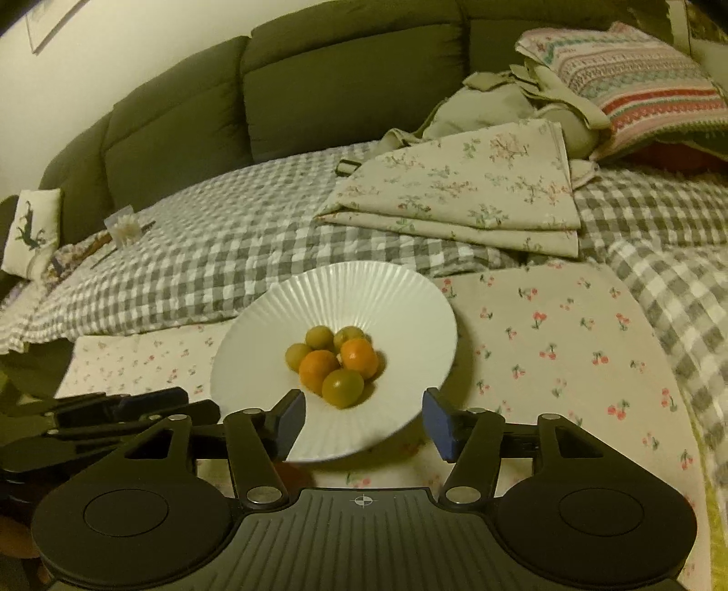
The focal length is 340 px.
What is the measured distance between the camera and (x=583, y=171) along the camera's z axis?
1.102ft

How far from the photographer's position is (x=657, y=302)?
0.672 feet

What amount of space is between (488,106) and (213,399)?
1.823 ft

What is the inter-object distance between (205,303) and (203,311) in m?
0.010

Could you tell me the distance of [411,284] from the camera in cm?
30.3

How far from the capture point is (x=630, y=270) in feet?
0.797

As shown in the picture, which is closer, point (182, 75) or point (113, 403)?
point (113, 403)

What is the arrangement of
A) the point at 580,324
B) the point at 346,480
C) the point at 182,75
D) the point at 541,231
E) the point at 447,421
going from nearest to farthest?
the point at 447,421
the point at 346,480
the point at 580,324
the point at 541,231
the point at 182,75

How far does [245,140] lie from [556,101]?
0.748 m

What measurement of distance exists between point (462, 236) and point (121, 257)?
591mm

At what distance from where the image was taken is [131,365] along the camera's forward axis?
0.382m

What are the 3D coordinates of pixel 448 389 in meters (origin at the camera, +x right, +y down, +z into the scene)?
(0.065, 0.059, 0.256)

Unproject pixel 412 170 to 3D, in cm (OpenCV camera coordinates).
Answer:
(6.5, -20.4, 44.5)

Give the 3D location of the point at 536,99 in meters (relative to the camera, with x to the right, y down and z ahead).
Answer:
(0.276, -0.350, 0.419)

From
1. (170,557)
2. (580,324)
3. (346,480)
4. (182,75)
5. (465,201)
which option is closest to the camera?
(170,557)

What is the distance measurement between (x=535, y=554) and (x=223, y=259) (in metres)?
0.428

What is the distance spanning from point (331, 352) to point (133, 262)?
41.2cm

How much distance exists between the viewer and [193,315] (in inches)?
15.52

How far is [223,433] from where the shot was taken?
8.2cm

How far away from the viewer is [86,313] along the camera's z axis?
0.444 metres

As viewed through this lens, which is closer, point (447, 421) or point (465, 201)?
point (447, 421)

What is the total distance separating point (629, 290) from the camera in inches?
9.35

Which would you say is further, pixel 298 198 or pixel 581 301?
pixel 298 198
